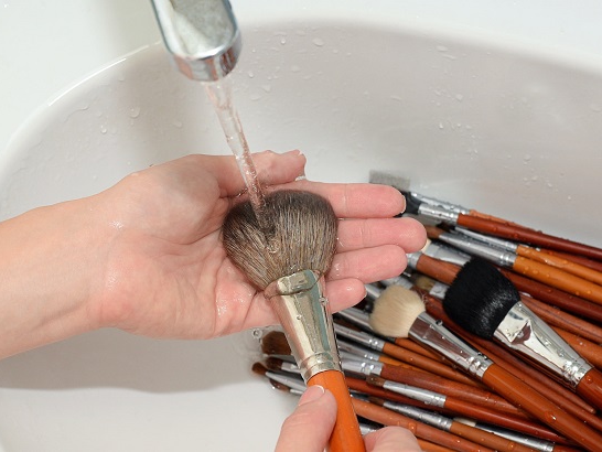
Please give distance of point (601,189) from the makeup brush near (549,240).
=> 4.6 centimeters
depth check: the metal ferrule near (305,321) vs the makeup brush near (549,240), which is farther
=> The makeup brush
Say the depth of the brush bristles near (281,236).
=> 63.4 centimeters
Is point (36,130) less than 30 centimeters out from the lens?
=> Nope
